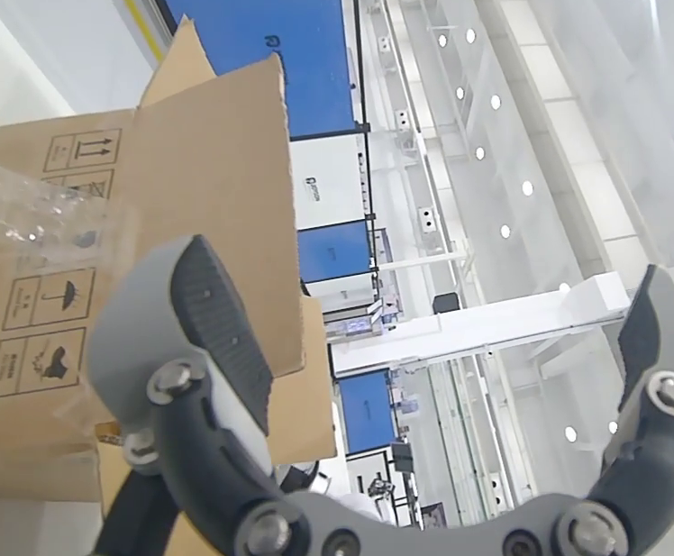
Operator: Please verify whether the lens is less than 20 m from the surface at (x=470, y=195).
Robot: yes
Operator: Find the depth of the surface at (x=328, y=231). (Unit: meters) A rough figure will do.
Robot: Depth: 4.6 m.
Operator: Which one is more distant from the lens: the surface at (x=253, y=209) or the surface at (x=475, y=222)?
Robot: The surface at (x=475, y=222) lies farther out.
Operator: Give the depth of the surface at (x=9, y=223) relative to the camera. (Unit: meters) A rough figure will do.
Robot: Maybe 0.3 m.
Operator: How far does the surface at (x=555, y=271) lie from the point of view of this shot in meters? A rough figure will do.
Robot: The depth is 5.8 m.
Operator: I want to know how far the surface at (x=535, y=216) is from the camera. (Unit: meters) A rough figure will do.
Robot: 6.0 m.
